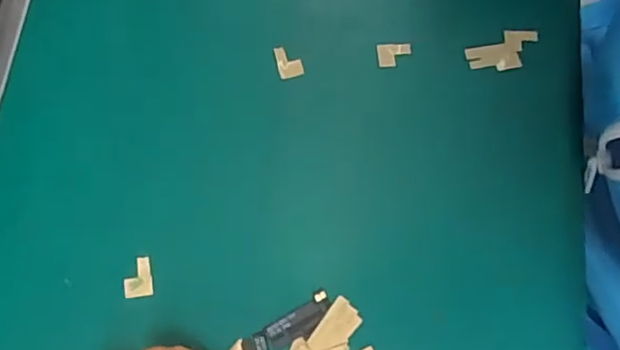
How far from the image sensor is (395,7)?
35.3cm

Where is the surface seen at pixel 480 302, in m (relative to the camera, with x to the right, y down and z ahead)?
(0.106, 0.079, 0.391)

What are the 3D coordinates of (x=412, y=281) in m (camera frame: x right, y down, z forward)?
(0.066, 0.068, 0.403)

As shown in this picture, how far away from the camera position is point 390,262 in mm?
406

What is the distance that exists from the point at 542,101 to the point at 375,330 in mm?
173

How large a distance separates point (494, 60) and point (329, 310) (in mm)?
159

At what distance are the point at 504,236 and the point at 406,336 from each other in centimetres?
8.7

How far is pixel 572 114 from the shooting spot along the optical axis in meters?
0.366

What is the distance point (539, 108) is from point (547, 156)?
0.029 m

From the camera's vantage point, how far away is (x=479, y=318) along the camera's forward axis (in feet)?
1.278

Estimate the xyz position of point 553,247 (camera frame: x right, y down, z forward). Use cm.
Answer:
(14.6, 4.3, 38.0)

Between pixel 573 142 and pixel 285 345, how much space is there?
0.209m

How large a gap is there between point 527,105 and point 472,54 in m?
0.058

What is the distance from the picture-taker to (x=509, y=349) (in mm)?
378

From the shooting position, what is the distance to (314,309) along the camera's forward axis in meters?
0.297

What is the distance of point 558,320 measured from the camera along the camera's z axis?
1.222 feet

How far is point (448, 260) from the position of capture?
40.1 cm

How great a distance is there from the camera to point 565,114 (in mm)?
366
